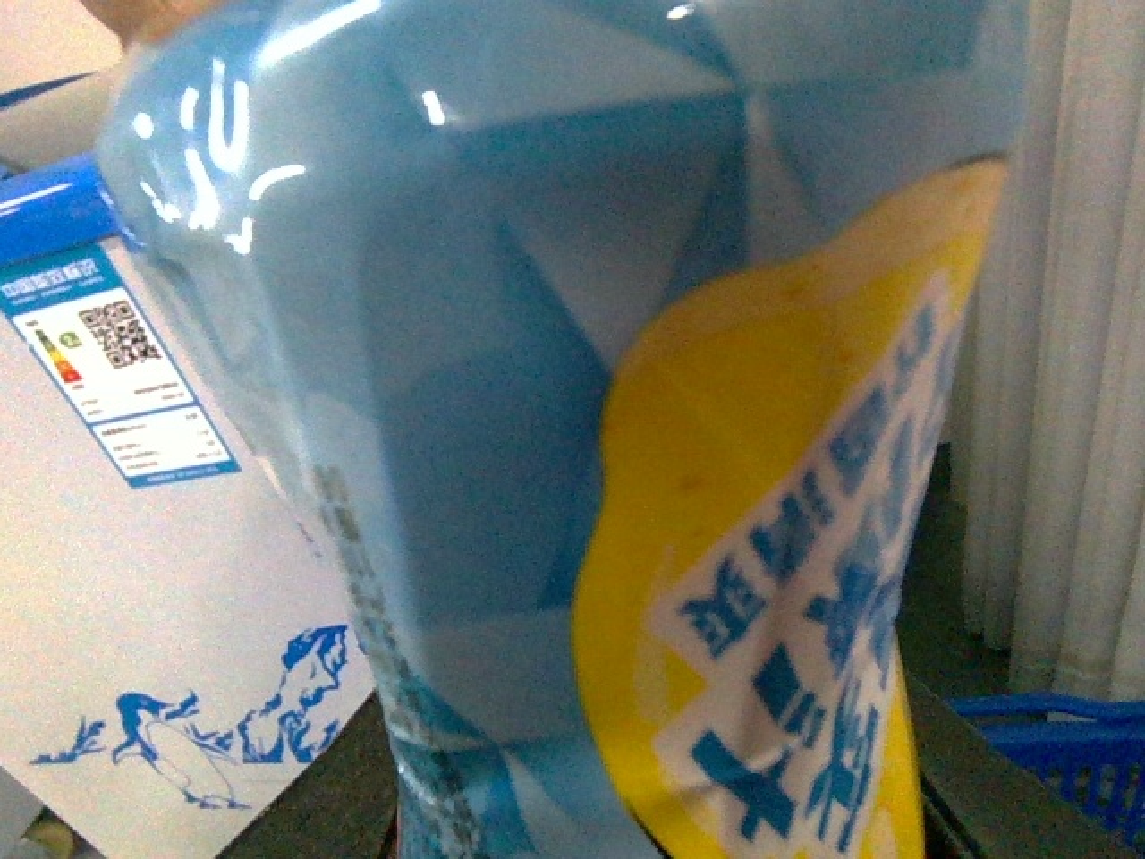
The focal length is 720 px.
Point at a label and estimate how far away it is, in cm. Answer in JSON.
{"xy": [68, 303], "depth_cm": 28.0}
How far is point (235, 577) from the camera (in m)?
0.366
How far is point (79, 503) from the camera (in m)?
0.349
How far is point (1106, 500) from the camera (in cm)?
51.8
